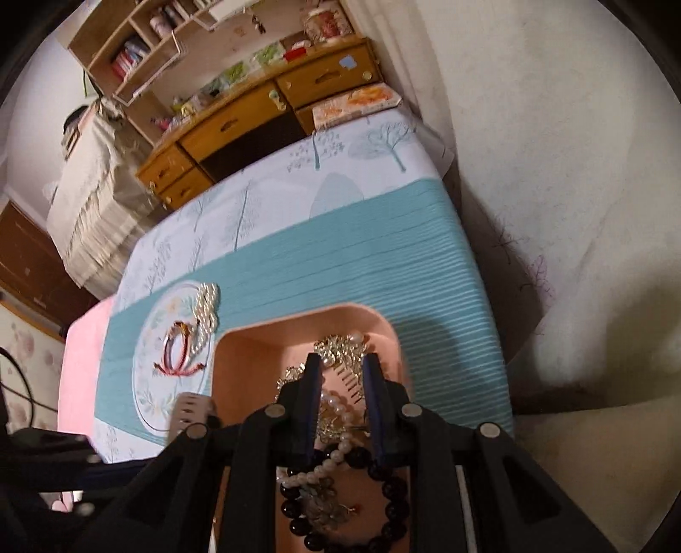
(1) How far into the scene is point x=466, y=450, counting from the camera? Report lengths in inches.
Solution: around 2.4 in
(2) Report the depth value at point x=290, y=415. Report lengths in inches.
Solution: around 3.0 in
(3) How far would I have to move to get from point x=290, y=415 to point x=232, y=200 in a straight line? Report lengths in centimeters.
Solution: around 35.8 cm
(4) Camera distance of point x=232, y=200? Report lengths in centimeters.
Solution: around 35.0 cm
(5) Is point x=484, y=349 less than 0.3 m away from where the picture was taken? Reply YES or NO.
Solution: YES
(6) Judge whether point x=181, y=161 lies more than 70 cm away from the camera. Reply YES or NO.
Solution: YES
